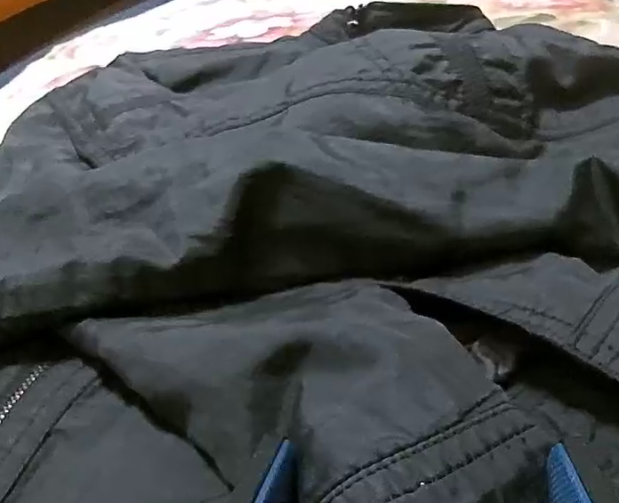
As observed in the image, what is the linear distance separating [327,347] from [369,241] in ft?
0.185

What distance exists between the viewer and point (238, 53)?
0.452m

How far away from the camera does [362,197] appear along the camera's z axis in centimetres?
17.6

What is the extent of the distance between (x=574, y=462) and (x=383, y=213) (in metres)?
0.104

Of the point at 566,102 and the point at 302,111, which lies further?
the point at 566,102

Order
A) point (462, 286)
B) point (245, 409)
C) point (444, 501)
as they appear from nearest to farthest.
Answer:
point (444, 501) → point (245, 409) → point (462, 286)

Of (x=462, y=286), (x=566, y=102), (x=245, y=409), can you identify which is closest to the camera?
(x=245, y=409)

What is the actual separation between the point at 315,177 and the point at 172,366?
74 millimetres

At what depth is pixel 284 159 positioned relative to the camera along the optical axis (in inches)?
6.97

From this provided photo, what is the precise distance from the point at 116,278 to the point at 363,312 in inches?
3.39

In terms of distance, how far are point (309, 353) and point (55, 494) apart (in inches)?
3.24

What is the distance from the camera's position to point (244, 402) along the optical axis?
12.9 cm

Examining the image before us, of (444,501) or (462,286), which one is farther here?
(462,286)

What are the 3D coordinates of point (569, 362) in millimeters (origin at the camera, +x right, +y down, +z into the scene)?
(75, 32, 143)

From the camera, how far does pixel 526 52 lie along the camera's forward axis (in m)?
0.265

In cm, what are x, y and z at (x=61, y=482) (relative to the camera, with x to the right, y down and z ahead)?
(-7.2, 6.0, 13.2)

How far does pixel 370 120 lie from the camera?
0.699 feet

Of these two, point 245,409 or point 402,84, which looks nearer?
point 245,409

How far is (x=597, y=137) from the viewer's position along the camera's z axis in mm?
247

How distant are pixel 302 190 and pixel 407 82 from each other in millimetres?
89

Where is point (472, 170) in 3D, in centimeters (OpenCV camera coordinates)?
(5.7, -2.9, 18.7)

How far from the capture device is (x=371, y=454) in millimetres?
104

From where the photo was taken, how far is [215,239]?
17.4 cm
